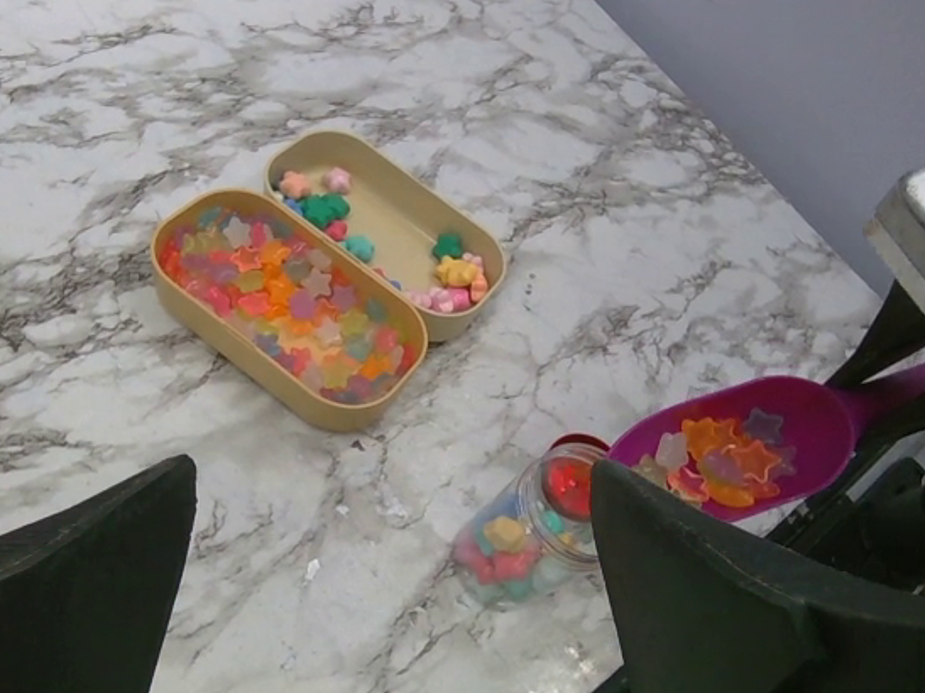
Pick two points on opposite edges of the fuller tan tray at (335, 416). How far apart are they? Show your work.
True size ≈ 10.9 cm
Edges: (235, 364), (332, 242)
Size in the image = √((332 - 235)² + (364 - 242)²) = 156 px
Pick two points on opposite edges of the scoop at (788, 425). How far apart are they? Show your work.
True size ≈ 5.6 cm
Edges: (773, 377), (809, 494)
Size in the image = √((809 - 773)² + (494 - 377)²) = 122 px
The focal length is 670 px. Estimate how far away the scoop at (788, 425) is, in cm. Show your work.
Depth = focal length × true size / size in the image = 670 × 5.6 / 122 = 30.8 cm
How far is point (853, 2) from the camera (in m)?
0.643
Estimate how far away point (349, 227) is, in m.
0.522
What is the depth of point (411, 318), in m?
0.456
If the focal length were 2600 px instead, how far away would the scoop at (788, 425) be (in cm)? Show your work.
Depth = focal length × true size / size in the image = 2600 × 5.6 / 122 = 119.3 cm
